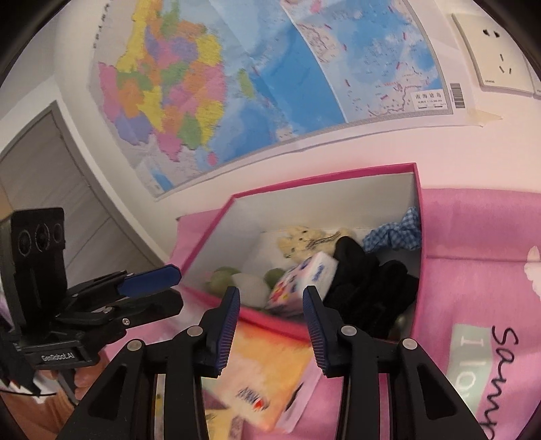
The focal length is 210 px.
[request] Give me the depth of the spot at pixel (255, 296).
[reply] The spot at pixel (255, 296) sits about 0.21 m away.
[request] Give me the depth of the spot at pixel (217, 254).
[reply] The spot at pixel (217, 254) sits about 0.32 m away.
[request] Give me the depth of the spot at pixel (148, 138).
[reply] The spot at pixel (148, 138) sits about 0.45 m away.
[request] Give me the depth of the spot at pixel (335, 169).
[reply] The spot at pixel (335, 169) sits about 0.27 m away.
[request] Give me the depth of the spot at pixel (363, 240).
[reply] The spot at pixel (363, 240) sits about 0.21 m away.
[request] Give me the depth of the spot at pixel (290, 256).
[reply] The spot at pixel (290, 256) sits about 0.29 m away.
